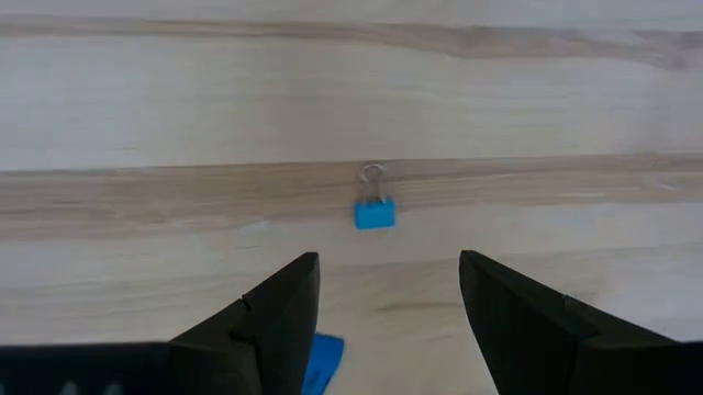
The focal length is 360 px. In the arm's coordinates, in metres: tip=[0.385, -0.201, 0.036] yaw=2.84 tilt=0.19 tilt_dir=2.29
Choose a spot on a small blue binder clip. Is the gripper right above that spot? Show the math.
Small blue binder clip: at (375, 212)
Spot straight below the gripper: (366, 213)
Gap right in the image ~ 0.003 m
Gap up in the image ~ 0.001 m
Image right, in the arm's axes = (cos(yaw), sin(yaw)) = (cos(2.84), sin(2.84)) = (-0.955, 0.297)
Image up, in the arm's axes = (-sin(yaw), cos(yaw)) = (-0.297, -0.955)
Move = gap right * image right + gap up * image up = 0.003 * (-0.955, 0.297) + 0.001 * (-0.297, -0.955) = (-0.003, 0.000) m
Goal = tip + move = (0.385, -0.201) + (-0.003, 0.000) = (0.382, -0.201) m
Distance to move = sqrt((-0.003)**2 + 0.000**2) = 0.003 m
Lined up (within 0.02 m)? 0.003 < 0.02, so yes
